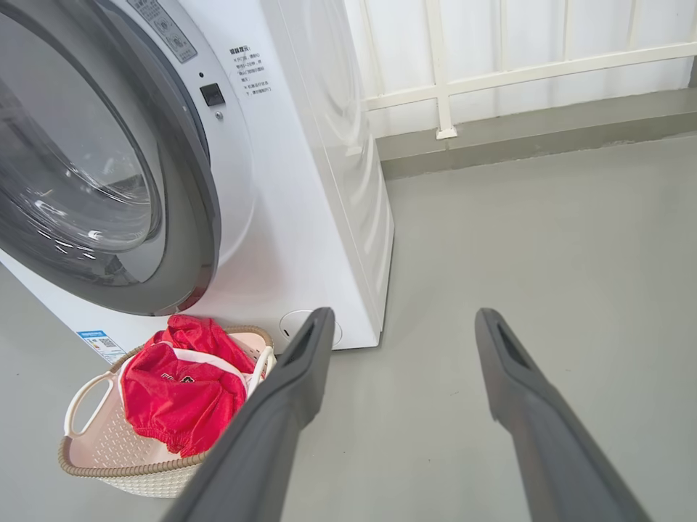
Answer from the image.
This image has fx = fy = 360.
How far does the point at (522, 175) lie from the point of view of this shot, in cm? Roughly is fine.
100 cm.
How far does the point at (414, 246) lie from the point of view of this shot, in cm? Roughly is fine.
87 cm.
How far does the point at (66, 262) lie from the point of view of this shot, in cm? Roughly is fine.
57 cm.
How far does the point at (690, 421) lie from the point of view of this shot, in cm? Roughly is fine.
39 cm.
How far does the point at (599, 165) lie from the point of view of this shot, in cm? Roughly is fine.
93 cm.
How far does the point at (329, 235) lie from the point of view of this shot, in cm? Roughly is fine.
50 cm.
